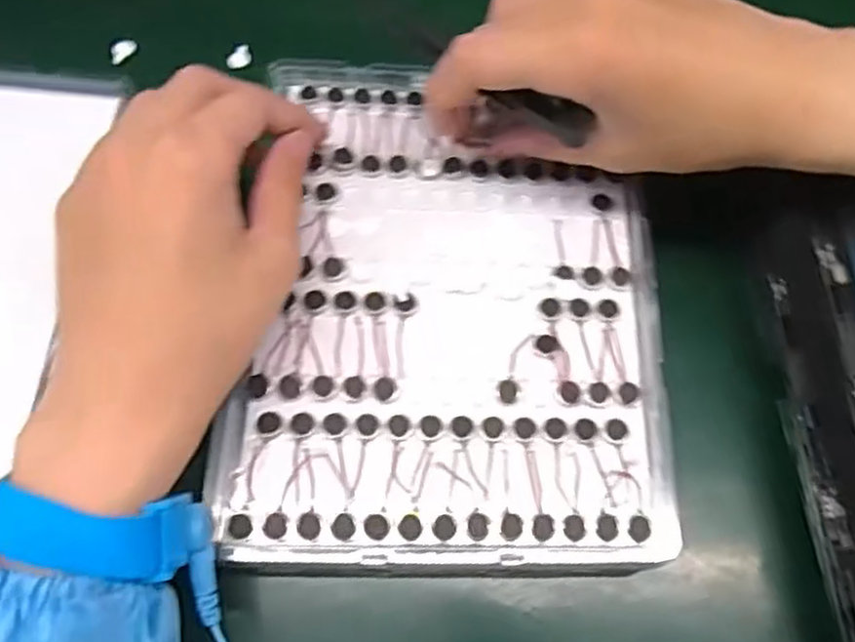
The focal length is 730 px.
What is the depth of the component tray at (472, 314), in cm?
29.8
